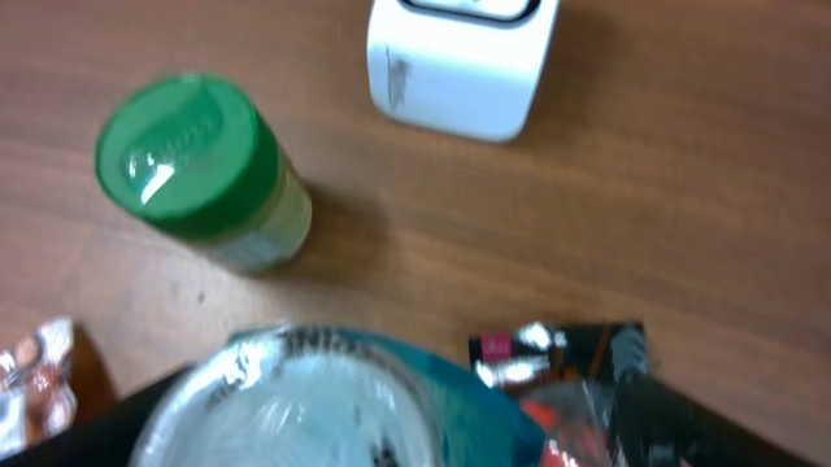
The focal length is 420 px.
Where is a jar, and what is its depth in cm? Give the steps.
Position in the image: (195, 170)
Edge pixels: (172, 238), (250, 103)
Apparent size = sqrt((250 - 172)**2 + (238 - 103)**2) = 156 px
True size ~ 6.2 cm
Distance from the camera = focal length * true size / apparent size = 420 * 6.2 / 156 = 16.7 cm
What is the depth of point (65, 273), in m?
0.24
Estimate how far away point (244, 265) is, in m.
0.21
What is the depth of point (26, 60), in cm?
29.6
